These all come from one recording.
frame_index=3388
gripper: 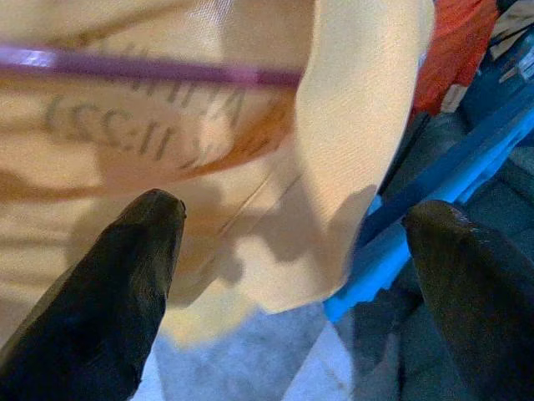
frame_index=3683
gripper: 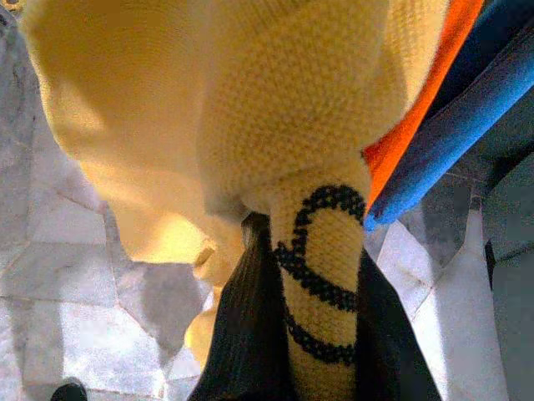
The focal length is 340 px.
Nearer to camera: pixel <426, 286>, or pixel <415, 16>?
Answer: Pixel <415, 16>
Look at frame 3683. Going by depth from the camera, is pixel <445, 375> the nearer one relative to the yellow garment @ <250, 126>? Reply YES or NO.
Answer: NO
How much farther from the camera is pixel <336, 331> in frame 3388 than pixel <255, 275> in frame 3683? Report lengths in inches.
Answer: 32.7 in
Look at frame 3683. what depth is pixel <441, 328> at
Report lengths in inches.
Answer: 28.9 in
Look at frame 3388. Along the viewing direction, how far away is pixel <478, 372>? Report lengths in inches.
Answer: 2.8 in
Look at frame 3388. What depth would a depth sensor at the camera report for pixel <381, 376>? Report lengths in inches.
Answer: 34.5 in
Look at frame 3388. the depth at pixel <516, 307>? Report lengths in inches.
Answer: 2.4 in
